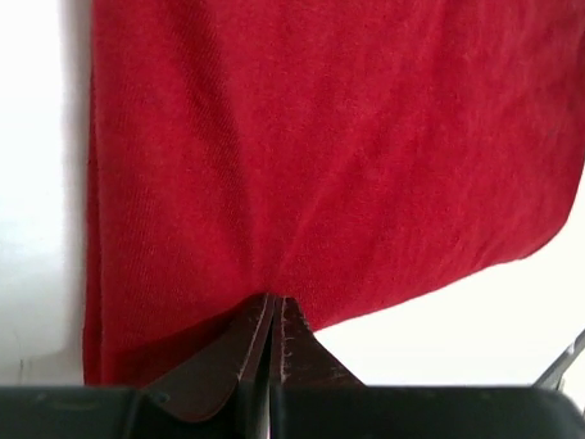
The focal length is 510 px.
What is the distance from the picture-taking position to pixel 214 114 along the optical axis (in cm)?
11.6

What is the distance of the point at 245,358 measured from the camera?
9.3 cm

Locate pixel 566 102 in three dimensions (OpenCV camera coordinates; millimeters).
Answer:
(155, -66, 287)

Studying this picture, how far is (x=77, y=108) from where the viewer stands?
0.098 m

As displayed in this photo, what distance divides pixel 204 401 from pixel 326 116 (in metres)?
0.094

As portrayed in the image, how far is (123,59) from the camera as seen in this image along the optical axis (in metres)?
0.098

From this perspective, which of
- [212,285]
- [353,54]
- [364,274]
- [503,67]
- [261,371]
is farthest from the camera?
[503,67]

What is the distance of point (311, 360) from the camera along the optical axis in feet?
0.302

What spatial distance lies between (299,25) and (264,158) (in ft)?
0.113

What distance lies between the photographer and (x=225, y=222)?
12.4cm

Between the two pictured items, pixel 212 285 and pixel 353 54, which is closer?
pixel 212 285

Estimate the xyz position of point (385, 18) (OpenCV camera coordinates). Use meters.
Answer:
(0.028, -0.059, 0.153)

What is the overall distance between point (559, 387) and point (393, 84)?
506mm

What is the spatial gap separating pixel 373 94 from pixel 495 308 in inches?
8.24

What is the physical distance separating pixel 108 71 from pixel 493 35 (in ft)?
0.550

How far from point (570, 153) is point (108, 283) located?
0.303 metres

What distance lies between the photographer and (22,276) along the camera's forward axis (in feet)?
0.319

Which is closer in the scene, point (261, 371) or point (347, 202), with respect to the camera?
point (261, 371)

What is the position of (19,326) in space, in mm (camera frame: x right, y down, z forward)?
(-55, 22, 99)

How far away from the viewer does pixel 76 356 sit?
11.0 centimetres

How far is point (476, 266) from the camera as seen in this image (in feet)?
0.812

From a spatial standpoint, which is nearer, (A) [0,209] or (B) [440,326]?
(A) [0,209]

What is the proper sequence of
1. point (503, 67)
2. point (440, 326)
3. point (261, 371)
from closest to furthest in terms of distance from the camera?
1. point (261, 371)
2. point (503, 67)
3. point (440, 326)
